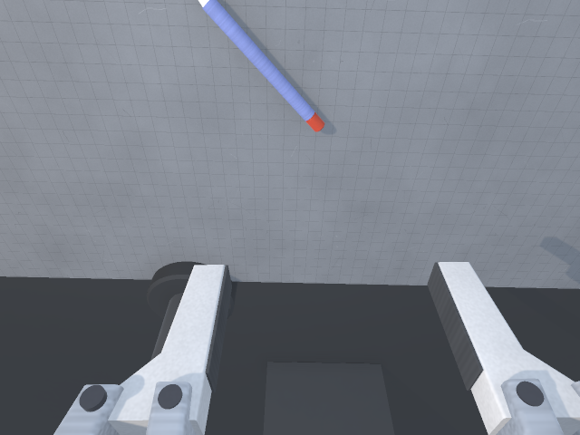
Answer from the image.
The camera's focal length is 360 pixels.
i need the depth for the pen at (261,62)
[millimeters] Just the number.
226
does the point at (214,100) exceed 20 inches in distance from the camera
No
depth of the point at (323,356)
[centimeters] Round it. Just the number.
175
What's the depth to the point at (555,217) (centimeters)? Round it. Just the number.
32
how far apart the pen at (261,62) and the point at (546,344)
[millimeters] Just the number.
2017
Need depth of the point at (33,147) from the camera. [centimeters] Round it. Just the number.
28
